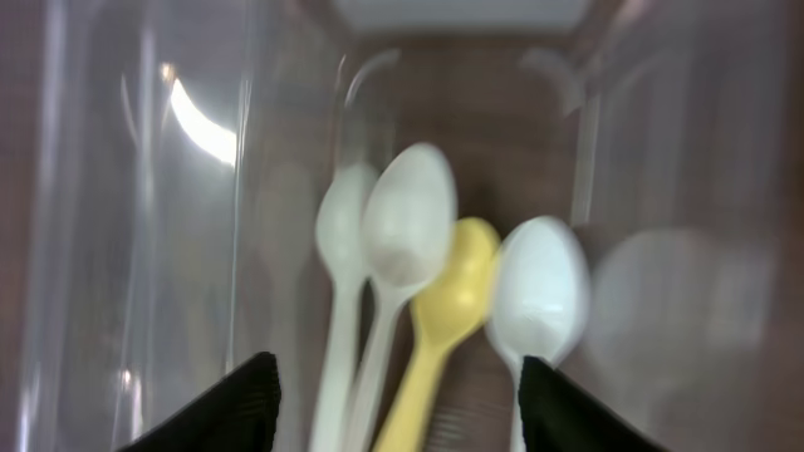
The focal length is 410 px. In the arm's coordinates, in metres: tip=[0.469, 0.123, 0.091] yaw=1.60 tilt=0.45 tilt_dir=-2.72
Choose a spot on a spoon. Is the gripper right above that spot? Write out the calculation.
Spoon: at (450, 306)
Where the gripper would land: (430, 308)
Gap right in the picture ≈ 0.008 m
Gap up in the picture ≈ 0.002 m
Picture right, in the arm's axes = (cos(yaw), sin(yaw)) = (cos(1.60), sin(1.60)) = (-0.029, 1.000)
Picture up, in the arm's axes = (-sin(yaw), cos(yaw)) = (-1.000, -0.029)
Move = gap right * picture right + gap up * picture up = 0.008 * (-0.029, 1.000) + 0.002 * (-1.000, -0.029) = (-0.002, 0.008) m
New position = tip + move = (0.469, 0.123) + (-0.002, 0.008) = (0.467, 0.131) m
Length of the move = sqrt((-0.002)^2 + 0.008^2) = 0.008 m
Lined up (within 0.02 m)? 0.008 < 0.02, so yes
